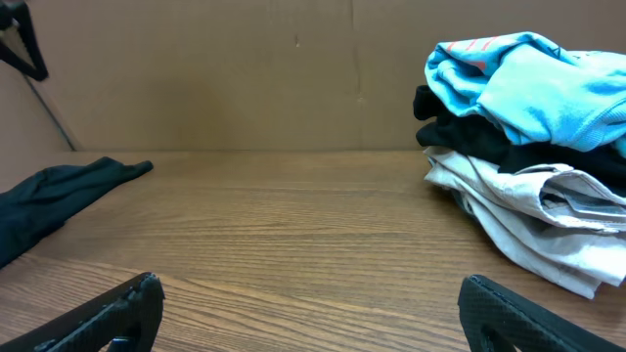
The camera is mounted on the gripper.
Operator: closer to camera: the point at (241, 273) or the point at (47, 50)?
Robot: The nearer one is the point at (241, 273).
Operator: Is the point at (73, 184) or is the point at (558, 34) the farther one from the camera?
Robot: The point at (73, 184) is further.
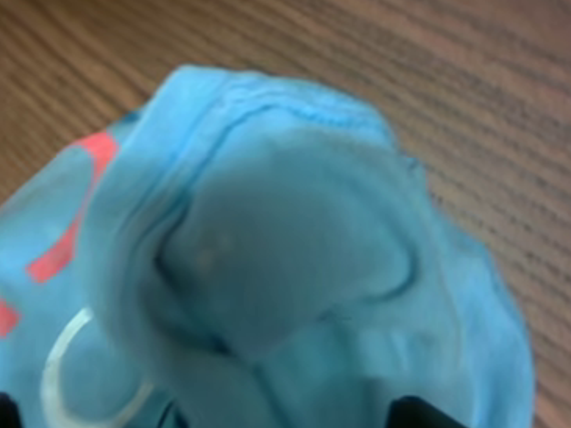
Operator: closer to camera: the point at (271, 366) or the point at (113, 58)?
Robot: The nearer one is the point at (271, 366).
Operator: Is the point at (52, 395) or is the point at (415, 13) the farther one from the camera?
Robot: The point at (415, 13) is further.
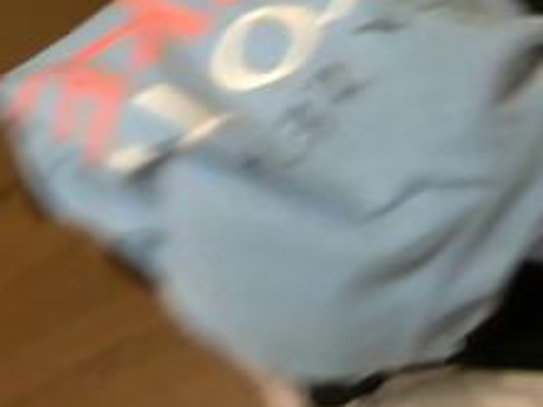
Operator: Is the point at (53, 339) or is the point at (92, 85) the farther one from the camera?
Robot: The point at (53, 339) is further.
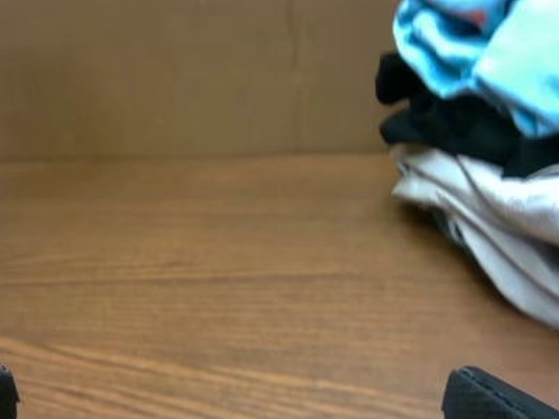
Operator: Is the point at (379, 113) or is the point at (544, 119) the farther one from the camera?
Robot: The point at (379, 113) is further.
